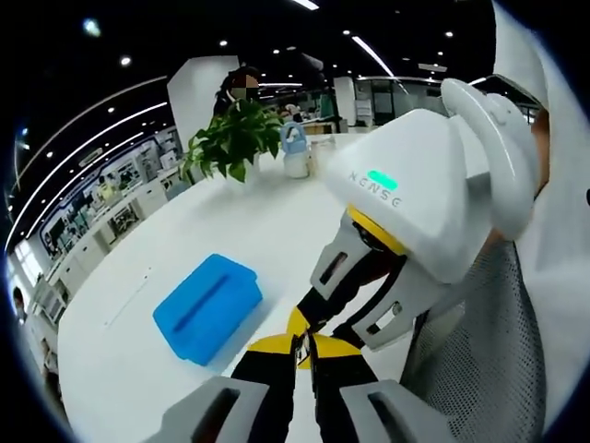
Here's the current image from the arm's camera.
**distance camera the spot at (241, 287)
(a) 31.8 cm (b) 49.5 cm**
(a) 31.8 cm

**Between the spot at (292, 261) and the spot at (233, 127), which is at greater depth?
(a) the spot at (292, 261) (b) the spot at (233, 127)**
(b) the spot at (233, 127)

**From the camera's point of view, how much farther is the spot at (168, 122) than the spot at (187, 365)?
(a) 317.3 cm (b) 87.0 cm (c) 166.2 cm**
(a) 317.3 cm

